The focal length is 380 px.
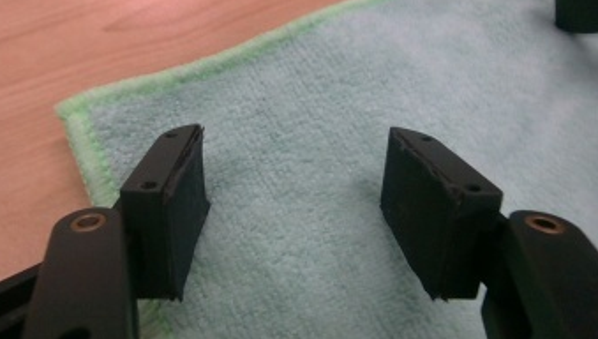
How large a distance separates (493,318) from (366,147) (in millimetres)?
52

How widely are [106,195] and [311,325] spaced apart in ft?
0.189

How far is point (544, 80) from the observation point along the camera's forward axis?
0.143m

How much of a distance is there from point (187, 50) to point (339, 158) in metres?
0.066

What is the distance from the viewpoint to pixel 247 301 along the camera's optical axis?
0.281ft

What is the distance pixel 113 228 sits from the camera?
2.55 inches

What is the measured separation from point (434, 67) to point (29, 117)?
130mm

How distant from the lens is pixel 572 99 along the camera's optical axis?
0.135m

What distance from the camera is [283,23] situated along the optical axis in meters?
0.139

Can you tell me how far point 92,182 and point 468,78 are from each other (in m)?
0.119

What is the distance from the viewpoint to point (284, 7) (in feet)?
0.469

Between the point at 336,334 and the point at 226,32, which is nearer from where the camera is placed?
the point at 336,334

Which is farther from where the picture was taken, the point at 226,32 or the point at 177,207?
the point at 226,32

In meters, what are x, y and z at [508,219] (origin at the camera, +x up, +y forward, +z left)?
(-0.009, 0.072, -0.038)

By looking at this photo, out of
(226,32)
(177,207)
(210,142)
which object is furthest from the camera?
(226,32)

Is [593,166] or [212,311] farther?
[593,166]

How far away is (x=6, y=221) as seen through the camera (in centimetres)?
9.6

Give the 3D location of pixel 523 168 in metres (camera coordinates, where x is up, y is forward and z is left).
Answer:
(0.000, 0.113, -0.063)

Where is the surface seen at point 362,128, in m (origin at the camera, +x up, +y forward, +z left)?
(0.012, 0.110, -0.018)

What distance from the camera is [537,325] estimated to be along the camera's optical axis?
5.9cm

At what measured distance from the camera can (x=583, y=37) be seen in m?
0.156

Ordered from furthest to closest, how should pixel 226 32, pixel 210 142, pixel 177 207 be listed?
1. pixel 226 32
2. pixel 210 142
3. pixel 177 207

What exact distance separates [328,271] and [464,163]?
0.126 ft
